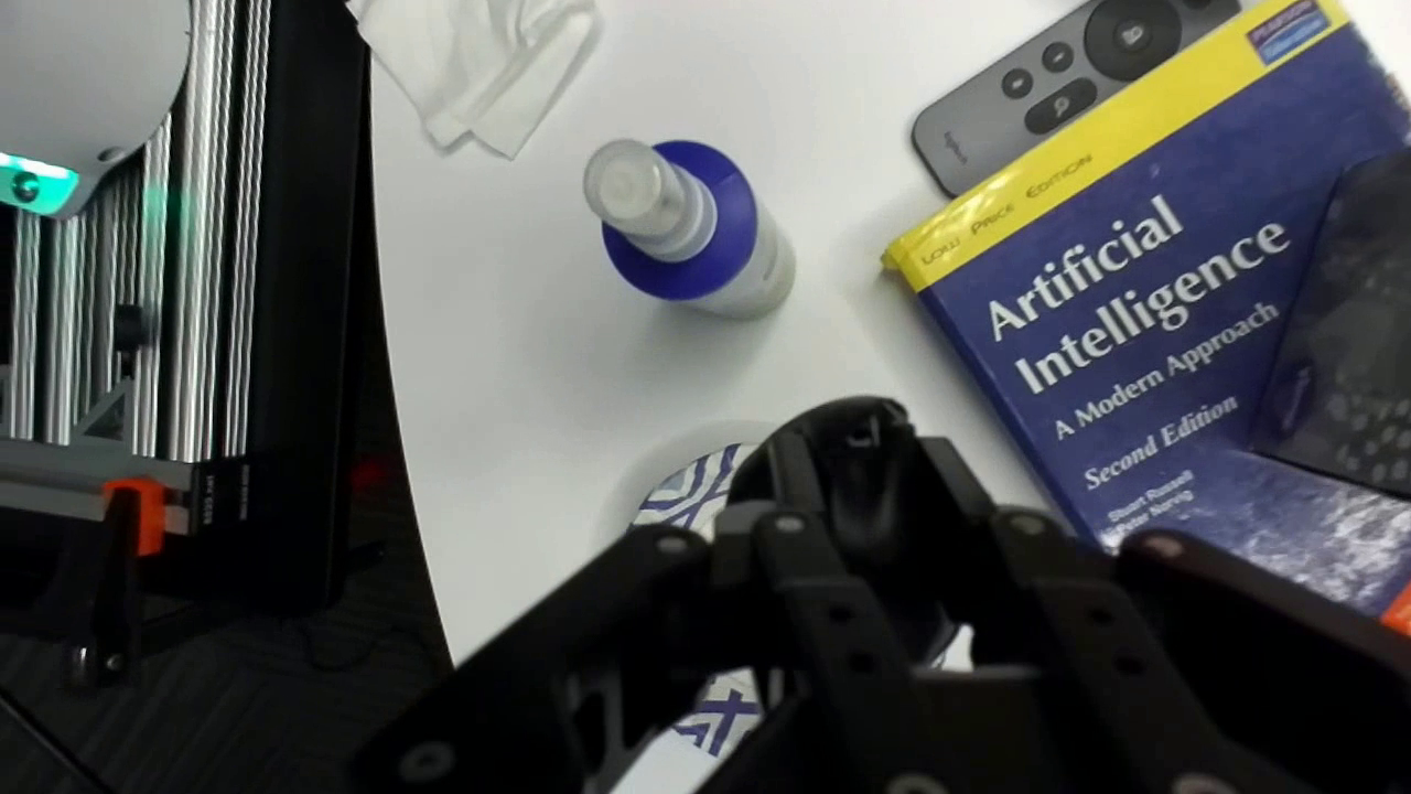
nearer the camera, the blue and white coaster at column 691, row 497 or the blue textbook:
The blue textbook
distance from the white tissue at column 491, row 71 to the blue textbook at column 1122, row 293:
31 centimetres
